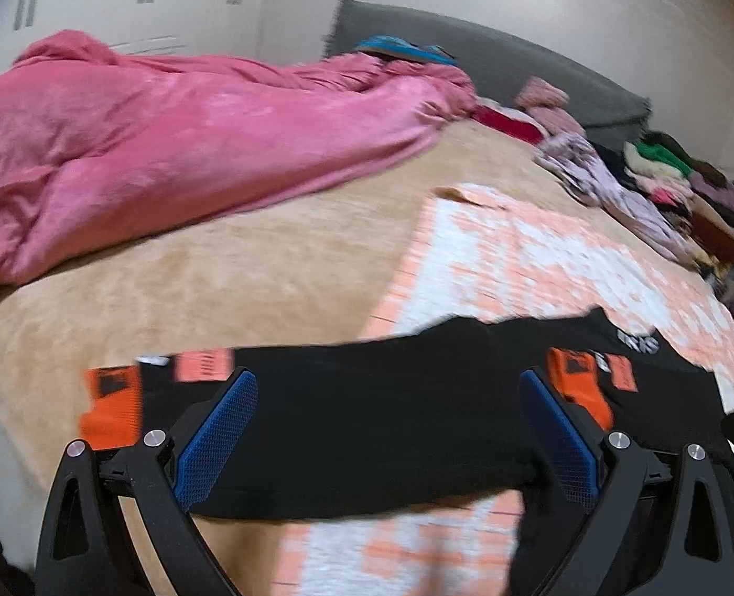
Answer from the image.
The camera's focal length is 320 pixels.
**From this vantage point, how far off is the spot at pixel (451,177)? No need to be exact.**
Roughly 652 millimetres from the viewpoint.

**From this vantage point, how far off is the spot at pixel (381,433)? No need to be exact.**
Roughly 202 millimetres from the viewpoint.

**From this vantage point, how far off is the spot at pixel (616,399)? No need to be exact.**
Roughly 237 millimetres from the viewpoint.

